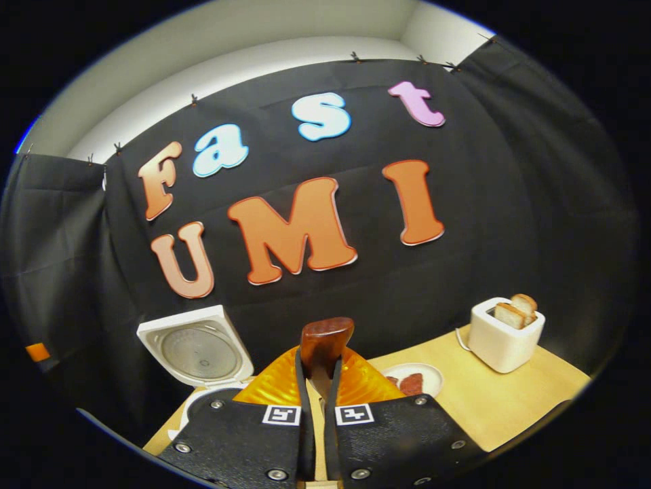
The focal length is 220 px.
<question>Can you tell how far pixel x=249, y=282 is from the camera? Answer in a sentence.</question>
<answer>Pixel x=249, y=282 has a depth from the camera of 0.694 meters.</answer>
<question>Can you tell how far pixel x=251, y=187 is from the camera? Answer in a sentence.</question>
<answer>Pixel x=251, y=187 has a depth from the camera of 0.664 meters.</answer>
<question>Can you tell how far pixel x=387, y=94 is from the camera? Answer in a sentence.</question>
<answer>Pixel x=387, y=94 has a depth from the camera of 0.620 meters.</answer>
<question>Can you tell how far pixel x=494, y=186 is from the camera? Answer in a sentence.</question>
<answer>Pixel x=494, y=186 has a depth from the camera of 0.627 meters.</answer>
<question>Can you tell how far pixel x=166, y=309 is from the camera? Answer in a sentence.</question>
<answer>Pixel x=166, y=309 has a depth from the camera of 0.735 meters.</answer>
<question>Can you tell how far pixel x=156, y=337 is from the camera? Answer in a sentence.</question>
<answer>Pixel x=156, y=337 has a depth from the camera of 0.316 meters.</answer>
